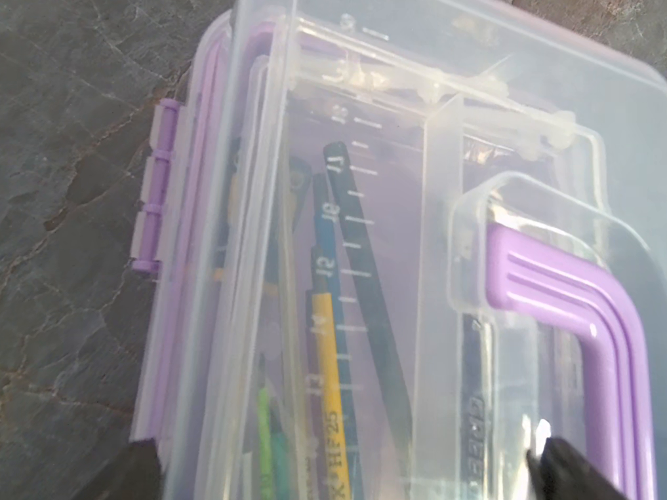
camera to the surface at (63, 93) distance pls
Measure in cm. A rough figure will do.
19
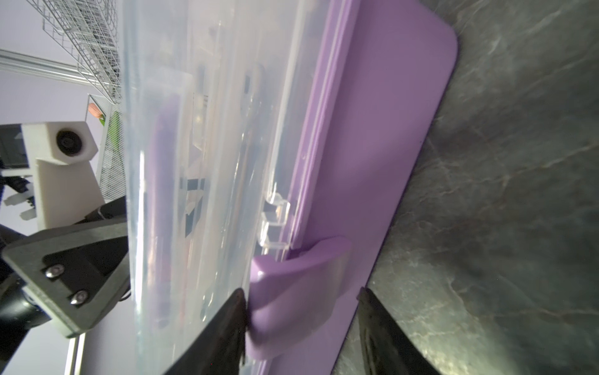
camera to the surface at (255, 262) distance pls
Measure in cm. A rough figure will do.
8
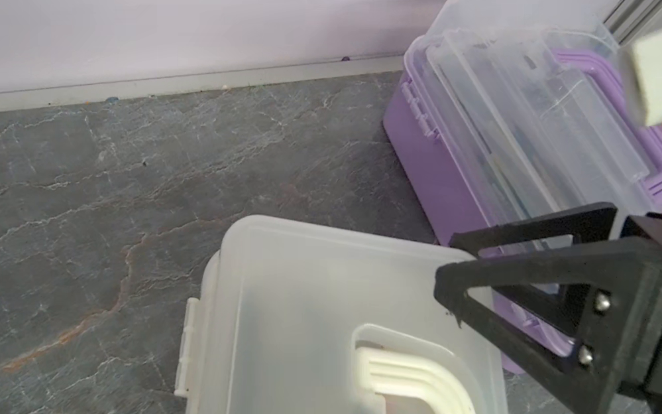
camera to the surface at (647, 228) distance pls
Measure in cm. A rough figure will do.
19
